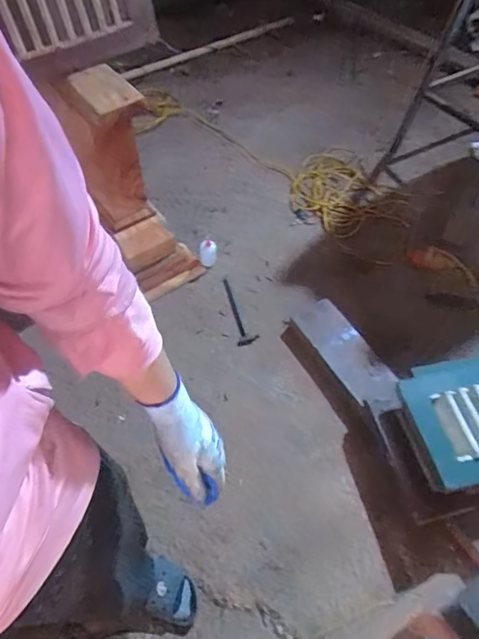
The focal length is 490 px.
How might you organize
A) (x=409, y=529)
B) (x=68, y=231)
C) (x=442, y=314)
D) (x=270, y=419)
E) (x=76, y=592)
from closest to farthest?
(x=68, y=231), (x=76, y=592), (x=409, y=529), (x=270, y=419), (x=442, y=314)

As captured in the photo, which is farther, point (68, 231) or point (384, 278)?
point (384, 278)

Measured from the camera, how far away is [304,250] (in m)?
1.709

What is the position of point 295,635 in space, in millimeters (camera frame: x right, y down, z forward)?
(125, 698, 1082)

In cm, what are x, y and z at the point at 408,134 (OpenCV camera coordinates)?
(75.0, -81.9, 216.7)

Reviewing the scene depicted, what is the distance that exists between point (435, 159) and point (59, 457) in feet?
6.366

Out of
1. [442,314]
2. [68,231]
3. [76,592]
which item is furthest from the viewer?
[442,314]

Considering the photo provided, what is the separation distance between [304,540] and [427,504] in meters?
0.312

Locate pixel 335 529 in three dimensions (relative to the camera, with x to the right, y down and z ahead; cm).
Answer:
(23.9, 52.5, 122.3)

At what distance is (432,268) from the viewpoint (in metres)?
1.621

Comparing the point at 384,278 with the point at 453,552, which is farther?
the point at 384,278

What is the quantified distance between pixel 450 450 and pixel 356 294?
648 millimetres

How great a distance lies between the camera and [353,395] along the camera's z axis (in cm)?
132.2

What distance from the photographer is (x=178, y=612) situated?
1.058 metres

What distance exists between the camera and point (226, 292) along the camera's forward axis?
1.561 meters

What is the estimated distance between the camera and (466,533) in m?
1.156

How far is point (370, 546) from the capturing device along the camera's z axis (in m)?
1.199

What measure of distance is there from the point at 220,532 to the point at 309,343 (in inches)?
22.85

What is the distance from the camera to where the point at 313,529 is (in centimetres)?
122.8

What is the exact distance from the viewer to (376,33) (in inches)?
81.96

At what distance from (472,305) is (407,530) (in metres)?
0.754

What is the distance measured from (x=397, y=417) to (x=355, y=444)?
0.138 meters

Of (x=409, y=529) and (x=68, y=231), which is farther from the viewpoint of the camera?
(x=409, y=529)
